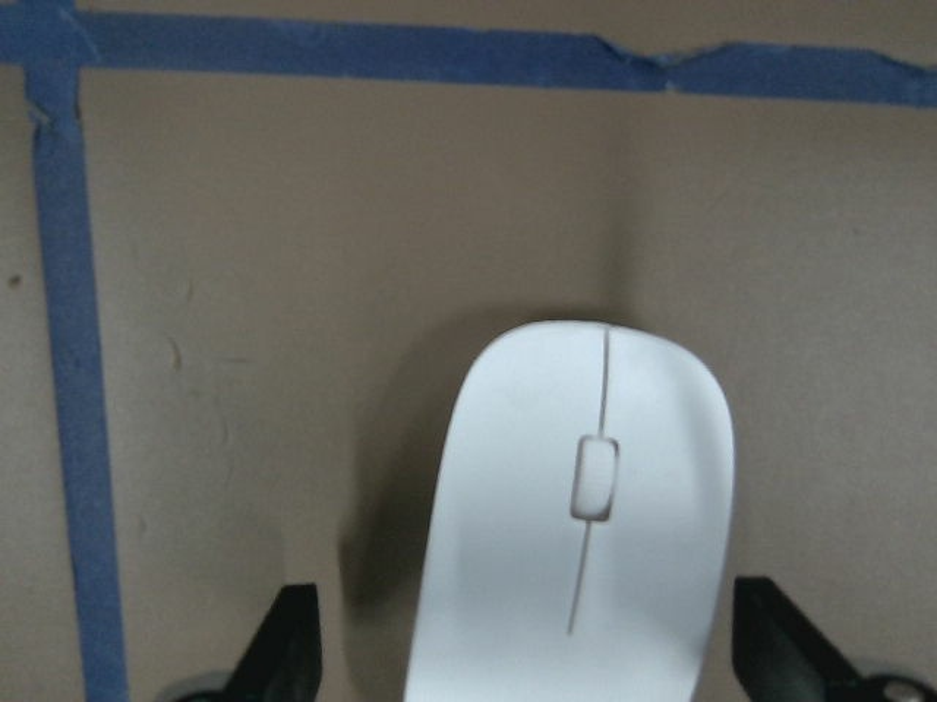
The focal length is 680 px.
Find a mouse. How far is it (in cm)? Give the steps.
Pixel: (574, 563)
Edge pixels: (433, 501), (725, 545)
Size in the image = √((725 - 433)² + (545 - 501)²) = 295 px
Actual size ≈ 5.6 cm
Depth = focal length × actual size / size in the image = 680 × 5.6 / 295 = 12.9 cm
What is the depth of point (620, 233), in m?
0.136
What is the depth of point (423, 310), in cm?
13.8
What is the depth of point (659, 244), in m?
0.136
